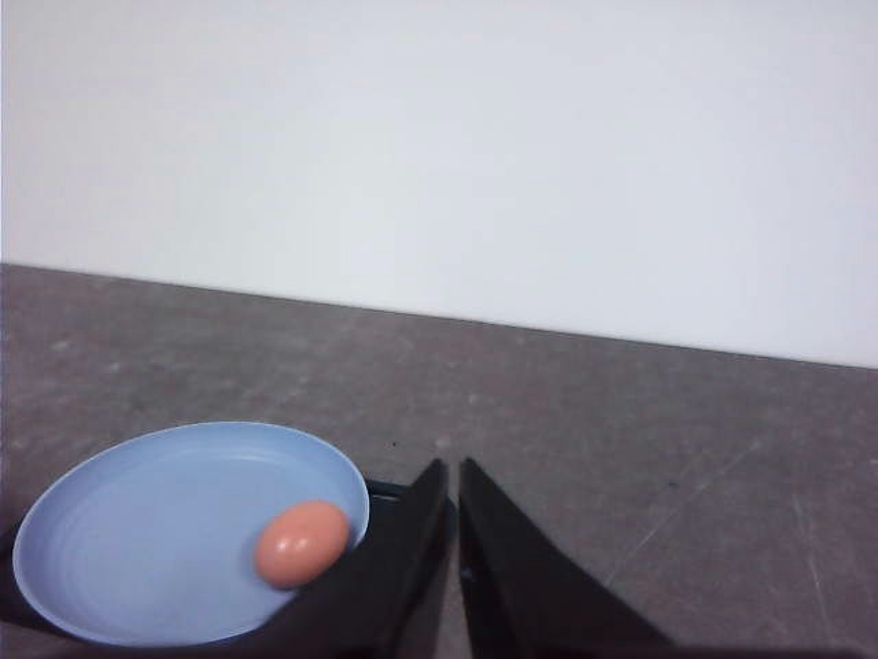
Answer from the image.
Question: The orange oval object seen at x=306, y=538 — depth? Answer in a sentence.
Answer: In camera coordinates, the orange oval object seen at x=306, y=538 has a depth of 349 millimetres.

